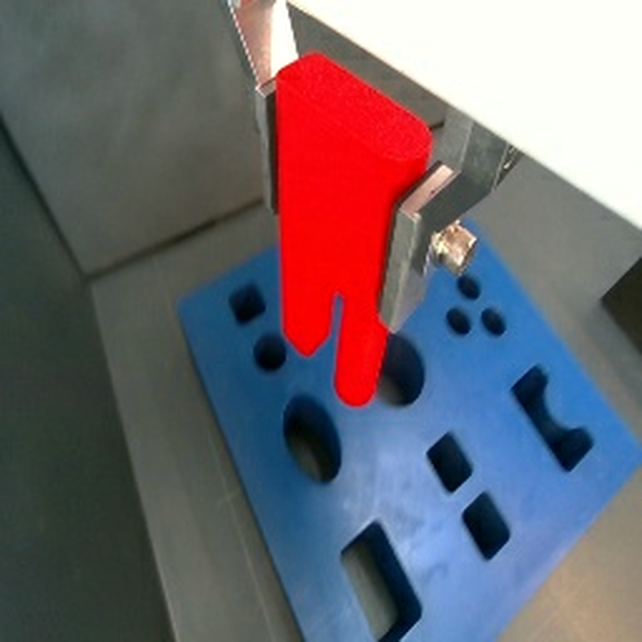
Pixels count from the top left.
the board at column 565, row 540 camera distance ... 8.9 inches
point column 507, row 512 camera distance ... 9.0 inches
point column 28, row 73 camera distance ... 11.0 inches
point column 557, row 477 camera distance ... 9.5 inches
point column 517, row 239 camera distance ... 15.1 inches
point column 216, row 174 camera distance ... 13.8 inches
